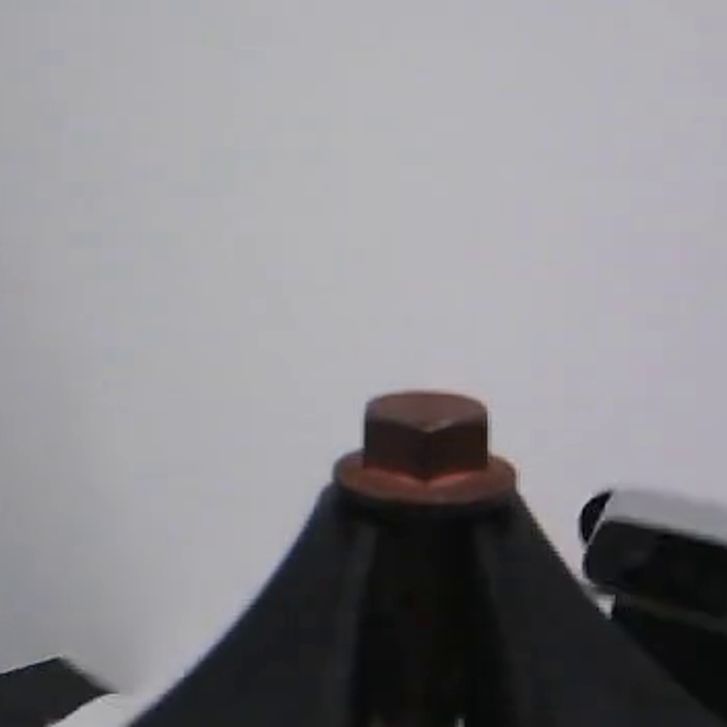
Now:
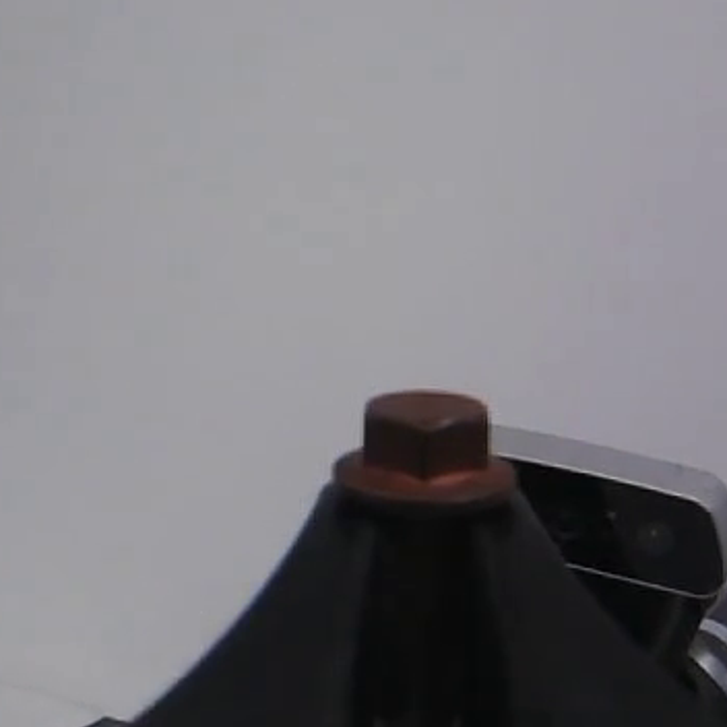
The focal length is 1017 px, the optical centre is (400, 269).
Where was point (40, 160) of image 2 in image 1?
[384, 312]
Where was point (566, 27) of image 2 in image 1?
out of view
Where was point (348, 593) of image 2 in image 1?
on the gripper
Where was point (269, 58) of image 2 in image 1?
[592, 215]
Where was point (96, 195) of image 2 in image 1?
[431, 343]
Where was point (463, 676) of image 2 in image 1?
on the gripper
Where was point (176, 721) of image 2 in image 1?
on the gripper
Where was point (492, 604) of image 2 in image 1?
on the gripper
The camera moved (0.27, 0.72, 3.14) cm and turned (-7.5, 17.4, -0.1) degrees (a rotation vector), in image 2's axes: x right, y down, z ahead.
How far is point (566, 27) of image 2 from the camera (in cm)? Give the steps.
In image 1: out of view, so can't triangulate
Depth by eye ≈ 61.5 cm
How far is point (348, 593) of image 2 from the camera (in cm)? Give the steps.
In image 1: it moves with the camera, so can't triangulate
Depth by eye ≈ 8.9 cm
